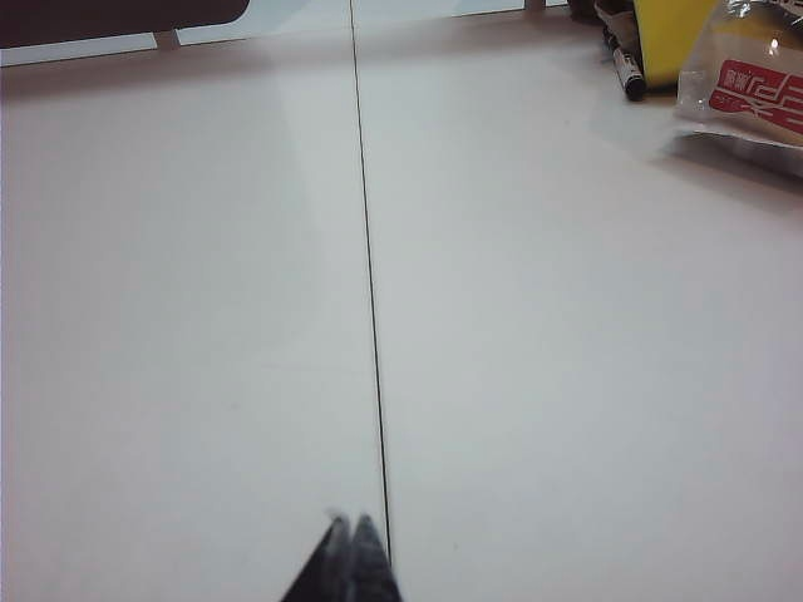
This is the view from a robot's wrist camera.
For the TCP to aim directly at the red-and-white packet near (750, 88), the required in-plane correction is 20.2 cm to the right and 1.2 cm up.
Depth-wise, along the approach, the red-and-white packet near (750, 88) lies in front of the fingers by 29.0 cm.
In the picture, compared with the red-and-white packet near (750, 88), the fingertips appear lower.
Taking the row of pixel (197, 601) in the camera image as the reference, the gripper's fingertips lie above it.
